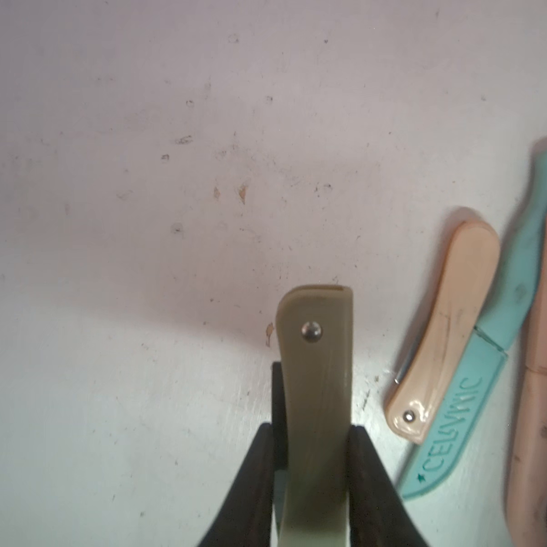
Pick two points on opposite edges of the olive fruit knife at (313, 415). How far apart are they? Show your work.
Real size ≈ 1.8 cm
Opposite edges: (286, 415), (350, 415)
Size in pixels = 350 − 286 = 64 px
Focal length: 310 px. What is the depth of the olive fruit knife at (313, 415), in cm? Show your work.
Depth = focal length × real size ÷ size in pixels = 310 × 1.8 ÷ 64 = 8.7 cm
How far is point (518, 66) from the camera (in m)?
0.14
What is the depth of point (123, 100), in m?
0.14
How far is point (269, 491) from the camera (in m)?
0.07
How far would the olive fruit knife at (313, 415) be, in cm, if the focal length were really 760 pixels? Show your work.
Depth = focal length × real size ÷ size in pixels = 760 × 1.8 ÷ 64 = 21.4 cm
